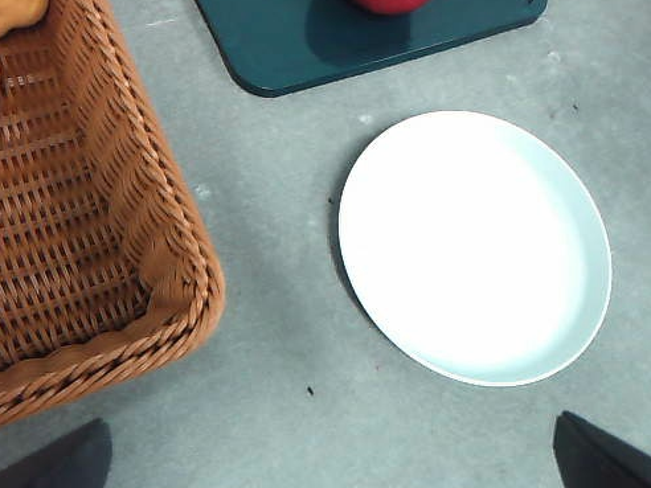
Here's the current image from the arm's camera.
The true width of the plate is 19 cm.
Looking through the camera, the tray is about 42 cm away.
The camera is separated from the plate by 39 cm.
